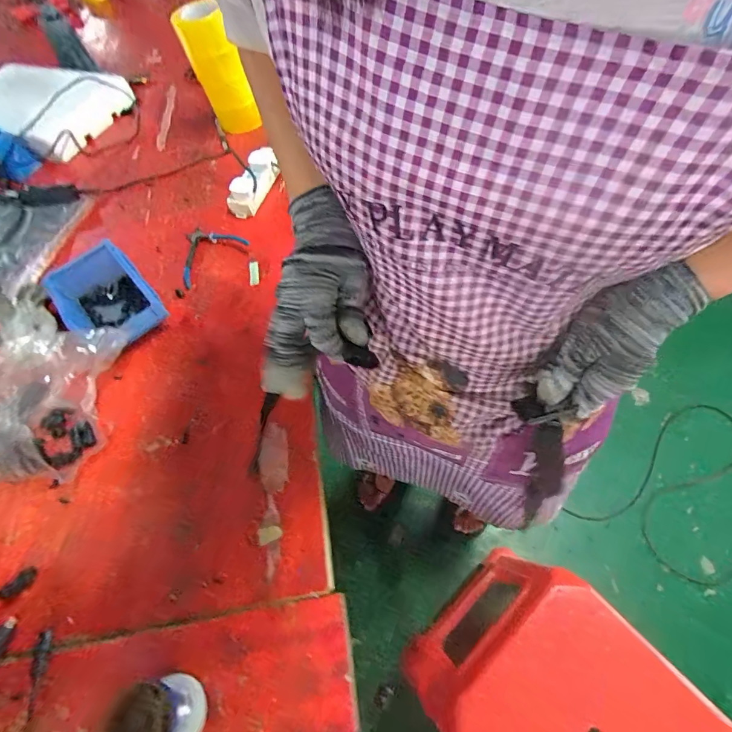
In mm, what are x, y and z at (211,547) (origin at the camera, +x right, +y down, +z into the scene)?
(-195, 229, 530)

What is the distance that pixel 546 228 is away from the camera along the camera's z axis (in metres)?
0.194

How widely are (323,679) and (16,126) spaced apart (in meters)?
1.275

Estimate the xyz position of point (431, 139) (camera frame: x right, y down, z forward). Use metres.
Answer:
(0.033, -0.110, 0.188)

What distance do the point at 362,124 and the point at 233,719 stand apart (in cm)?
55.1

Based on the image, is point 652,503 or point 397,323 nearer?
point 397,323

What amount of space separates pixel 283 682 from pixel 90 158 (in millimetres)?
1122

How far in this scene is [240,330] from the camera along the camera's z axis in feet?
2.177

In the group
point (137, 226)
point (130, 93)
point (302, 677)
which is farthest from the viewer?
point (130, 93)

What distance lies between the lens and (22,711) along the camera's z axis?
1.474 ft

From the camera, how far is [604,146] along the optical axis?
0.531ft

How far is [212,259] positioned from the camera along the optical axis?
75.1 centimetres

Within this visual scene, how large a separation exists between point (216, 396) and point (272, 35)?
49.3cm

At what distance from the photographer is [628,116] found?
15.1 cm

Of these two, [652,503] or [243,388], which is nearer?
[243,388]

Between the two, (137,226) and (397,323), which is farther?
(137,226)

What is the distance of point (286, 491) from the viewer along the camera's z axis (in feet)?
1.737

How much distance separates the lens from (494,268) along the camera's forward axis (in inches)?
9.39

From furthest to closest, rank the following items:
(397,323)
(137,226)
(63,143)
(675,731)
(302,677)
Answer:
1. (63,143)
2. (137,226)
3. (675,731)
4. (302,677)
5. (397,323)

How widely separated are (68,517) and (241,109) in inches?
35.34

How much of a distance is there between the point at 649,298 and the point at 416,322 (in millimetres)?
157

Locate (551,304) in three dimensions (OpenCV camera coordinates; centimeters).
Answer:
(12.1, -4.0, 25.3)

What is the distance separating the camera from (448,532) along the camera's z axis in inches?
46.16
